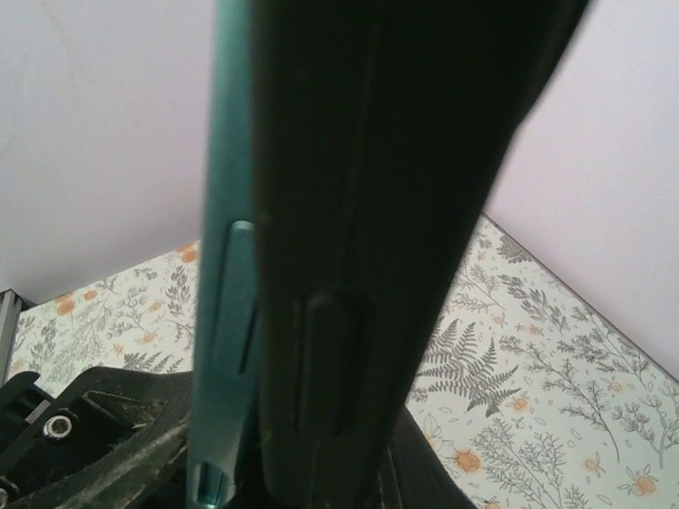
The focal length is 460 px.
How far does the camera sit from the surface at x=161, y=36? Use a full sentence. The distance from the camera to the surface at x=161, y=36 is 24.4 inches.
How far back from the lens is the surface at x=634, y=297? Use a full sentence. The surface at x=634, y=297 has a depth from the camera of 18.3 inches.
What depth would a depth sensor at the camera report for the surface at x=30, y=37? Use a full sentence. The distance from the camera to the surface at x=30, y=37 is 22.4 inches.
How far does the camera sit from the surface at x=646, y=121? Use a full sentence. The photo places the surface at x=646, y=121 at a depth of 14.5 inches.
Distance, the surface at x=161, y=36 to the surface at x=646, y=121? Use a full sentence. As the crow flies, the surface at x=161, y=36 to the surface at x=646, y=121 is 23.0 inches.
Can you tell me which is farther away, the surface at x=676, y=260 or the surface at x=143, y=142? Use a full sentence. Between the surface at x=676, y=260 and the surface at x=143, y=142, the object deeper in the scene is the surface at x=143, y=142.
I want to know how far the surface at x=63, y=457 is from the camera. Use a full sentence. From the lens, the surface at x=63, y=457 is about 4.9 inches away.
